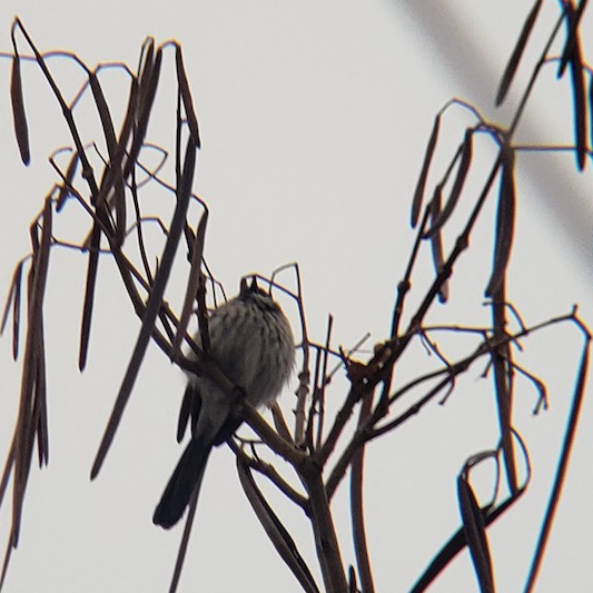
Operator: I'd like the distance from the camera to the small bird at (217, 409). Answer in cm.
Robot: 114.8 centimeters
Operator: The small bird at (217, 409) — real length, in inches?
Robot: 5.9 inches
